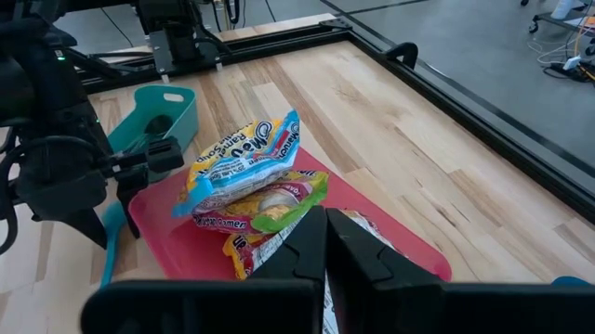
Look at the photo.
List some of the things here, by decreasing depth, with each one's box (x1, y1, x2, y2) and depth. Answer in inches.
1. teal plastic basket: [108, 85, 199, 182], 18.6 in
2. red plastic tray: [129, 148, 452, 280], 13.1 in
3. ramen noodle packet: [172, 109, 299, 217], 10.9 in
4. ramen noodle packet: [193, 171, 328, 235], 10.7 in

